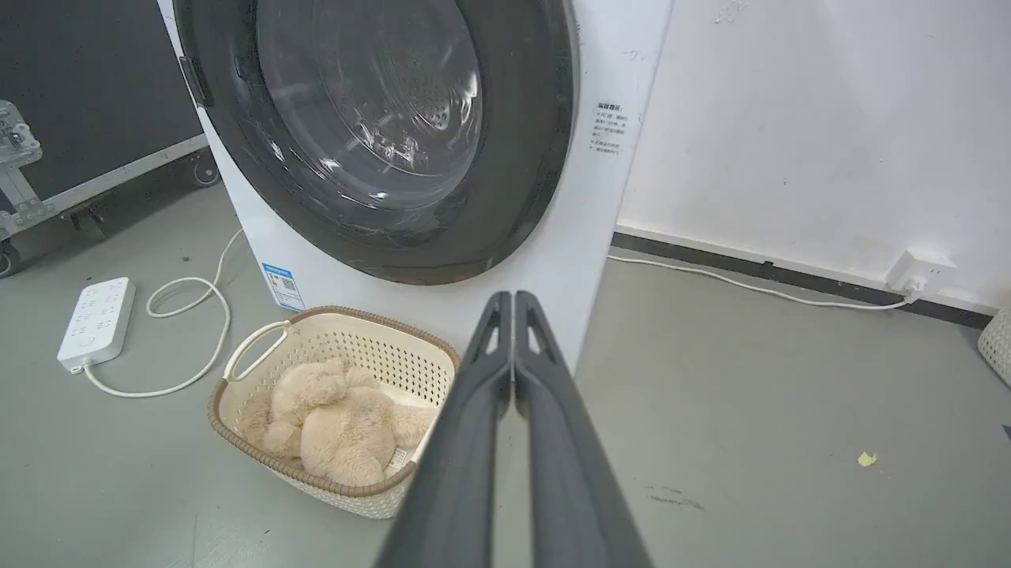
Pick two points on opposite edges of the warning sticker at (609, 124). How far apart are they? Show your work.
Physical size ≈ 4.6 cm
Edges: (605, 153), (613, 103)
Apparent size = √((613 − 605)² + (153 − 103)²) = 51 px
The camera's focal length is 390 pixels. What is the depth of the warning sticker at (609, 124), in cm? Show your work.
Depth = focal length × physical size / apparent size = 390 × 4.6 / 51 = 35.2 cm
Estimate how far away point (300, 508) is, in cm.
52.9
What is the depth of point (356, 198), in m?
0.54
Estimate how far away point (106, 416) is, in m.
0.62
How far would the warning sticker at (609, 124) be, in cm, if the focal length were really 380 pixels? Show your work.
Depth = focal length × physical size / apparent size = 380 × 4.6 / 51 = 34.3 cm
